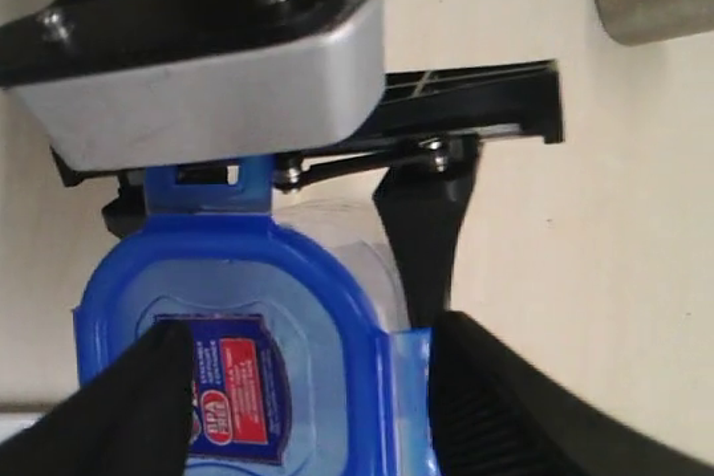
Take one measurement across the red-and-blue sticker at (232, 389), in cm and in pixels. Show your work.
True size ≈ 3.6 cm
Edge pixels: (213, 315), (250, 460)
Apparent size = √((250 − 213)² + (460 − 315)²) = 150 px
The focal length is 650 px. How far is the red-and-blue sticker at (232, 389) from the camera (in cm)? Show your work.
Depth = focal length × true size / apparent size = 650 × 3.6 / 150 = 15.6 cm
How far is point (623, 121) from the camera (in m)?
0.49
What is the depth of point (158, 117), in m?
0.13
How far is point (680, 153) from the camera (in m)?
0.53
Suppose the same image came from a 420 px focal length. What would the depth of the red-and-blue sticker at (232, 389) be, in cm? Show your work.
Depth = focal length × true size / apparent size = 420 × 3.6 / 150 = 10.1 cm
